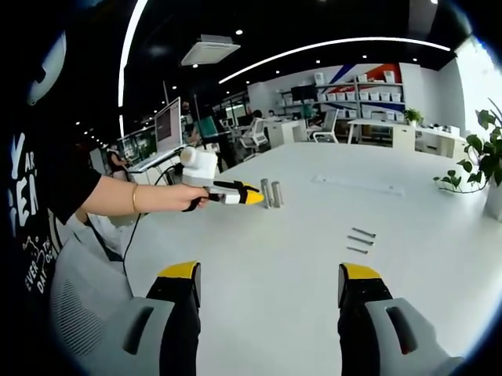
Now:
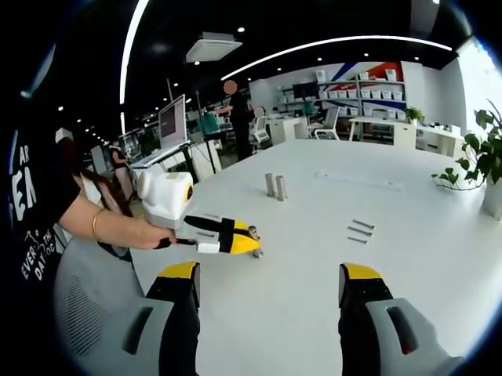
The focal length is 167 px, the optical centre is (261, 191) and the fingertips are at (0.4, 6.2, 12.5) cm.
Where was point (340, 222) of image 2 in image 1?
[339, 230]
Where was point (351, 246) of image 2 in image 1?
[351, 256]
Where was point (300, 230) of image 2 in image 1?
[298, 239]
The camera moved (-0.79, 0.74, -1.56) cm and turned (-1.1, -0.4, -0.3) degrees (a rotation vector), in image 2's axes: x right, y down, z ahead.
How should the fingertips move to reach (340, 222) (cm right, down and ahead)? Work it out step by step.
Match in image 1: (339, 230)
Lens distortion: small
With the camera's turn undone = (339, 230) rotated by (1.1, 0.4, 0.3) degrees = (340, 227)
Disparity in y = 227 - 222 = 5 px, too small to triangulate
Estimated depth ~ 31.5 cm
Right of the camera ~ 16.6 cm
Down from the camera ~ 6.3 cm
From the fingertips = (right, down, depth) - fingertips = (16.6, 6.3, 31.5) - (0.4, 6.2, 12.5) = (16.2, 0.1, 19.0) cm
If I closed now, would that point be between the fingertips? no
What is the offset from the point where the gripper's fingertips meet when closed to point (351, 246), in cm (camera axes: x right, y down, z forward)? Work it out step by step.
Match in image 1: (351, 256)
Lens distortion: too large to triangulate
Estimated depth ~ 25.3 cm
Right of the camera ~ 16.0 cm
Down from the camera ~ 9.6 cm
From the fingertips = (right, down, depth) - fingertips = (16.0, 9.6, 25.3) - (0.4, 6.2, 12.5) = (15.6, 3.4, 12.8) cm
If I closed now, would that point be between the fingertips? no
